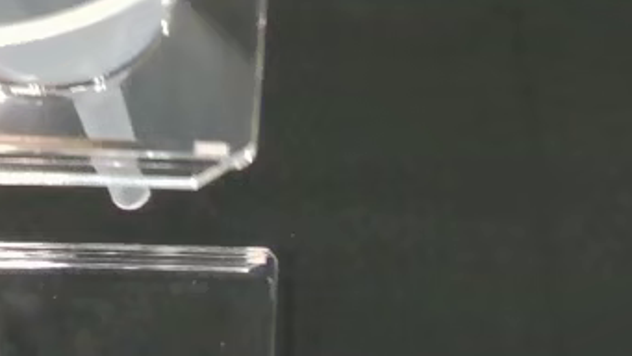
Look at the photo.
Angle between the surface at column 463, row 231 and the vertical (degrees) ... 90
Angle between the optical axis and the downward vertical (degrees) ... 34
